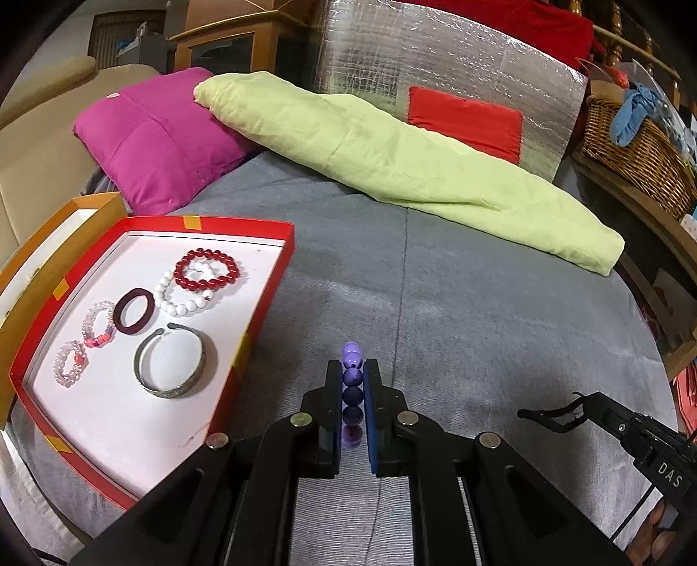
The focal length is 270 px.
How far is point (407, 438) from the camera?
0.073 meters

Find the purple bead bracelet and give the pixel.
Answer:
(352, 394)

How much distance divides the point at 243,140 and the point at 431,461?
51.6cm

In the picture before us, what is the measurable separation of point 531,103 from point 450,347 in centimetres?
99.0

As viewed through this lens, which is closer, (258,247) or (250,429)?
(250,429)

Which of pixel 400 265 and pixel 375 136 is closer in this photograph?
pixel 400 265

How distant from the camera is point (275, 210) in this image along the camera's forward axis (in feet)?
1.100

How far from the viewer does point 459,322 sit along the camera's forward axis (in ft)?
0.786

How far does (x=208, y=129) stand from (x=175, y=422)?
17.43 inches

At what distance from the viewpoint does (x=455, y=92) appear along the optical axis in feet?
2.175

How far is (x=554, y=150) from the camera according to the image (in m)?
0.651

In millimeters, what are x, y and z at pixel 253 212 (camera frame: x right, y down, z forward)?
(-126, -115, 328)

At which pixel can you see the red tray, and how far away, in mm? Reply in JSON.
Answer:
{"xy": [244, 348], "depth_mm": 163}

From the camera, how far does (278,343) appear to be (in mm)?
198

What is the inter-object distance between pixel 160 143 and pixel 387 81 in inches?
31.33

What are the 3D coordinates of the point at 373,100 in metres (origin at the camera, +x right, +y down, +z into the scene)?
(0.092, -0.717, 0.773)

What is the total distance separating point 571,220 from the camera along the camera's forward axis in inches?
14.39

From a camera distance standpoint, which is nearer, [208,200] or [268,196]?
[208,200]

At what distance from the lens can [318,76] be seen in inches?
28.61
